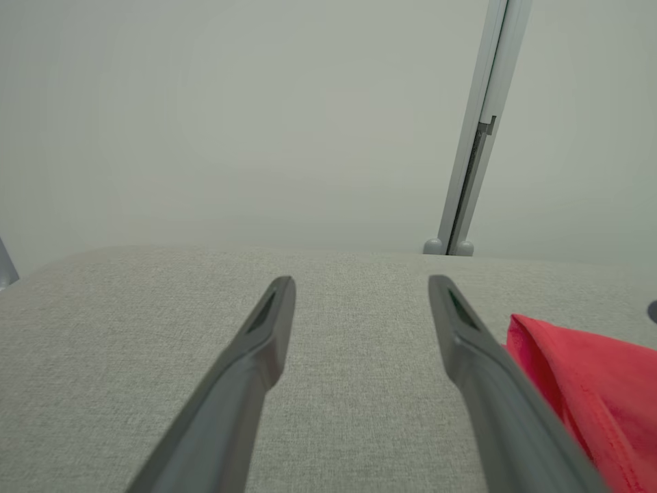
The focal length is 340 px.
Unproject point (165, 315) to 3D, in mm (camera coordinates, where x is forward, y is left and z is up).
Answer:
(289, 133, -57)

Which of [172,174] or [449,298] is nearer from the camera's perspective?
[449,298]

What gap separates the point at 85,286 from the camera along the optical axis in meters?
0.341

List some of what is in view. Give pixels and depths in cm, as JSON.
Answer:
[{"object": "grey post", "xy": [473, 171], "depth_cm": 68.0}]

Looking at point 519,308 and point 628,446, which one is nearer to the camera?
point 628,446

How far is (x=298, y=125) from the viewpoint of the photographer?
654mm

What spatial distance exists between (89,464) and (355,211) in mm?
608

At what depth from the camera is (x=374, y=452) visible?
0.590ft

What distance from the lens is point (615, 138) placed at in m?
0.613

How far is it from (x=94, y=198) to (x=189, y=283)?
549 mm

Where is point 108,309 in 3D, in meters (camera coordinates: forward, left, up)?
(0.301, 0.185, -0.054)

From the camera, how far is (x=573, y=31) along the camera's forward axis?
0.543 metres

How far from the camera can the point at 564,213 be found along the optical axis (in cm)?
69.4

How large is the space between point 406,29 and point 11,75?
702 millimetres

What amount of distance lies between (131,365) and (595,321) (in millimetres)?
386

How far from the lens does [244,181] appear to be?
2.331 feet

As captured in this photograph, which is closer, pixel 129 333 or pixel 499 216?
pixel 129 333

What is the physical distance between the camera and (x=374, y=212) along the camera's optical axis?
72.6 centimetres
